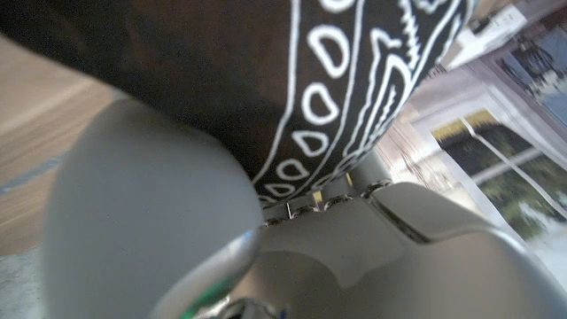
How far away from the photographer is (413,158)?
436 mm

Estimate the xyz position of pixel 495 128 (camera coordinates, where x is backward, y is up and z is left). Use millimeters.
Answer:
(-440, 73, -483)

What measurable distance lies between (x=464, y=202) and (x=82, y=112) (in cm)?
66.5

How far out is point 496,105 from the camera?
1.523 ft

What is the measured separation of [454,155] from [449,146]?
21 millimetres

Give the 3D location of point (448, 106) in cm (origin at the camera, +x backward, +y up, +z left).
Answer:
(-47.4, 12.8, -40.7)

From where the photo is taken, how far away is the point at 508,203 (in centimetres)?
37.0

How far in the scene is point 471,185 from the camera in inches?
15.44

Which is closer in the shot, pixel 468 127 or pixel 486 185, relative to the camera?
pixel 486 185

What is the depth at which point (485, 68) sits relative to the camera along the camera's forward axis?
500mm

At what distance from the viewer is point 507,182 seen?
383mm

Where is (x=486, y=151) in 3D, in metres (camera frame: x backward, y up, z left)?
(-0.415, 0.024, -0.437)

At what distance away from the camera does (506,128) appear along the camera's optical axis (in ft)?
1.437

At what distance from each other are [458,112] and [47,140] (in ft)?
2.610

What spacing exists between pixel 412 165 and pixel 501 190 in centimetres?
15.4

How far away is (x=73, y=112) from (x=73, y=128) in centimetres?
3.7

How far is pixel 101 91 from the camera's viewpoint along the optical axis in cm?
26.8

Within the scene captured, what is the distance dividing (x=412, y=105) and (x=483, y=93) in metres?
0.164

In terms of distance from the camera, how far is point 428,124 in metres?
0.462
